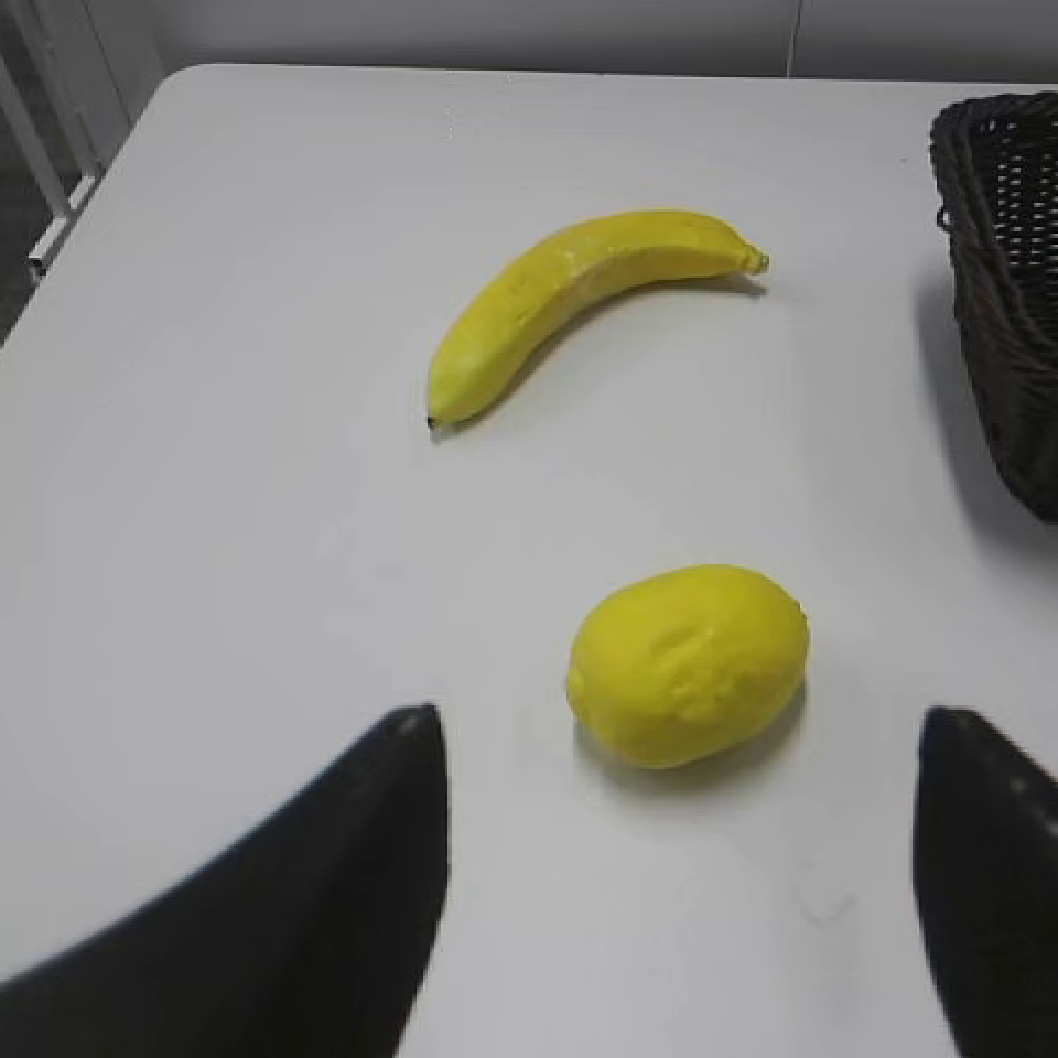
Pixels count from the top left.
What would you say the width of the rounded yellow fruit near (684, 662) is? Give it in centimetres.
Around 8.2 cm across.
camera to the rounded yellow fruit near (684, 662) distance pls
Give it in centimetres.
About 33.5 cm from the camera.
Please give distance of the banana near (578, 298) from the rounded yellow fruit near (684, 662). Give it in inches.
approx 8.7 in
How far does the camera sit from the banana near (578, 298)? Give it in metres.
0.497 m or so.
